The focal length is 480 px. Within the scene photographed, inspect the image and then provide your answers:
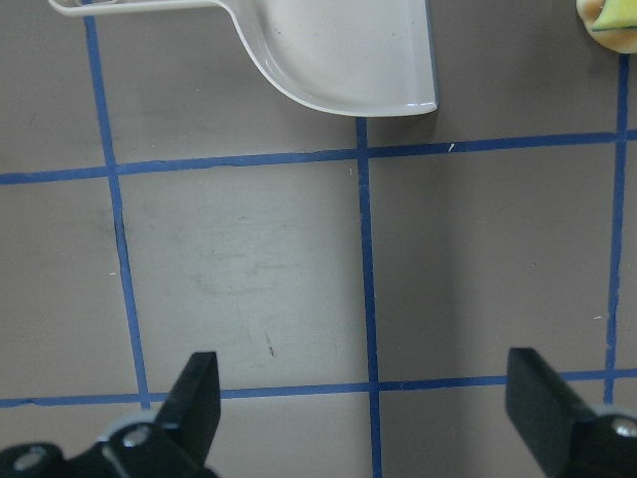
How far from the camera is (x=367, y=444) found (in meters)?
0.503

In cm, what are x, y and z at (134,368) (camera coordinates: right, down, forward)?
(-18.9, 13.3, 49.7)

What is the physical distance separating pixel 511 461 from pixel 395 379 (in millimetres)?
154

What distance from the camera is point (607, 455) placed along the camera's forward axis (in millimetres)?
82

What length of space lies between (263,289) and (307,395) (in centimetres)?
12.1

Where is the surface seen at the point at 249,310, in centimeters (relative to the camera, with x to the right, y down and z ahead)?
(-6.9, 7.2, 48.0)

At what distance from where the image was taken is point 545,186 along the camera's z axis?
1.458 feet

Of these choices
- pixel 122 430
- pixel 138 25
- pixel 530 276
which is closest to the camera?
pixel 122 430

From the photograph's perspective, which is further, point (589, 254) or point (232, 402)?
point (232, 402)

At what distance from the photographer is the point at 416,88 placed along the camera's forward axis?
428 mm

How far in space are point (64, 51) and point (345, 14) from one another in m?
0.257

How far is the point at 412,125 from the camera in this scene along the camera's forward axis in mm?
439

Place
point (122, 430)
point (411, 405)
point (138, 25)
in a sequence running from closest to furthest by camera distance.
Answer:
point (122, 430) < point (138, 25) < point (411, 405)

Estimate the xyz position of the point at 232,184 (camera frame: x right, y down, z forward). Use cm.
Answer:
(-8.1, -5.2, 45.6)

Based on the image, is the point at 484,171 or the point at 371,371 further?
the point at 371,371

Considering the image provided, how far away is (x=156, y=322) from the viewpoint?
486mm

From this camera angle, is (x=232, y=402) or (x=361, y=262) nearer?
(x=361, y=262)

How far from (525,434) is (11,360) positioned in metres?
0.533

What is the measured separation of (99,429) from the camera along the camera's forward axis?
0.513m

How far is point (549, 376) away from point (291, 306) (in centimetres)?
37.1

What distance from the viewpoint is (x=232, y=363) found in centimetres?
49.2

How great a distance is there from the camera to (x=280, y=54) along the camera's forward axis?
43.0 centimetres

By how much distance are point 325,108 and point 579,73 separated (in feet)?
0.776
